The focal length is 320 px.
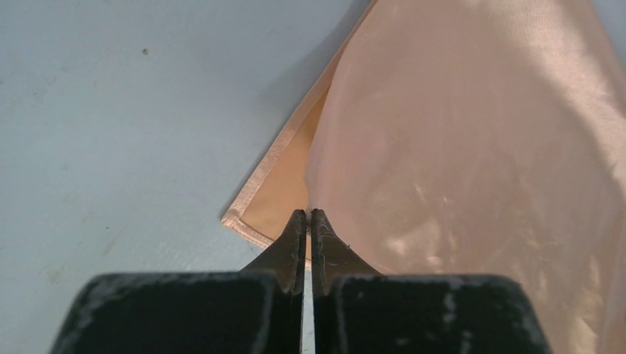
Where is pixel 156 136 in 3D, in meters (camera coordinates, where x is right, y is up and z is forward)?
(-0.081, 0.021, 0.162)

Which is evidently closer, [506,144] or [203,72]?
[203,72]

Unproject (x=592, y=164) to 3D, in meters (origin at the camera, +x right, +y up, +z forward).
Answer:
(0.233, 0.011, 0.263)

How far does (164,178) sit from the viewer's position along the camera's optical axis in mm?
170

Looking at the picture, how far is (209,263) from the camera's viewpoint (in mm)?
197

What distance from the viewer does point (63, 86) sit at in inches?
5.58

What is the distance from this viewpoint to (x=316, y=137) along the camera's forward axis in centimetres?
18.9

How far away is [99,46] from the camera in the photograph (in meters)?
0.141

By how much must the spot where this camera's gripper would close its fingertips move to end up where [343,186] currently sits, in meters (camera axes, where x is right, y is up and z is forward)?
(0.020, 0.013, 0.053)

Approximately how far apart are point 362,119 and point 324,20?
5.9 cm

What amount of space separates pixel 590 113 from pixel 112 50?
32.3cm

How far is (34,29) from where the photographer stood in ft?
0.433

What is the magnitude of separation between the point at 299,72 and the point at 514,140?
0.174 m

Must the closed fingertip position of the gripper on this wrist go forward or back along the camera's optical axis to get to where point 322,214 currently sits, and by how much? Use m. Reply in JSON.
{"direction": "back", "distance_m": 0.018}

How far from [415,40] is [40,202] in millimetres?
218

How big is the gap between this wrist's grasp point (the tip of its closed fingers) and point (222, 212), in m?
0.065

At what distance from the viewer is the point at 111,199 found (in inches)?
6.50

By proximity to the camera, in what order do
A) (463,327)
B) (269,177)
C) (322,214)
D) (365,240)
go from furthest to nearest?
1. (365,240)
2. (269,177)
3. (322,214)
4. (463,327)

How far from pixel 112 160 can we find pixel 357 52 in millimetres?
142

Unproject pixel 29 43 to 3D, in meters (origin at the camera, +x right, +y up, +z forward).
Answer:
(-0.120, 0.057, 0.133)

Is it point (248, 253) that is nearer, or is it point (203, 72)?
point (203, 72)

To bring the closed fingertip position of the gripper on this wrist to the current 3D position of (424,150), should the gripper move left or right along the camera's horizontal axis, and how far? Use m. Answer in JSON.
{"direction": "right", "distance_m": 0.076}

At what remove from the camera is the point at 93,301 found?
0.105 ft

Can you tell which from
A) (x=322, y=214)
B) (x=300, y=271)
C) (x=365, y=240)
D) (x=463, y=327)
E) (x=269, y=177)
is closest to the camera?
(x=463, y=327)

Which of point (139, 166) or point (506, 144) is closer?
point (139, 166)

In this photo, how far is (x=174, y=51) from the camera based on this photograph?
151mm
